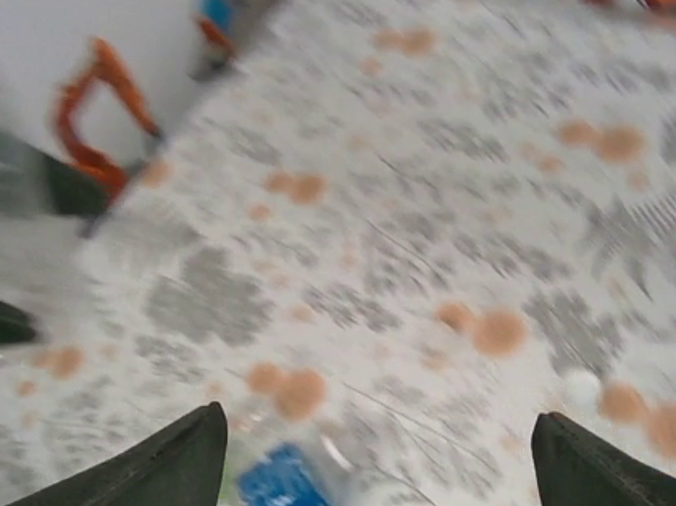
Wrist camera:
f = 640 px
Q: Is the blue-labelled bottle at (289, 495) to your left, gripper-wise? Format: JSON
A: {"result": true}
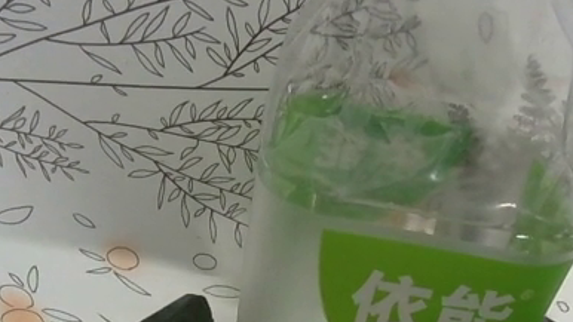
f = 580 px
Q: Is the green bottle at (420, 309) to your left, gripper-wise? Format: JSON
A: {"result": false}
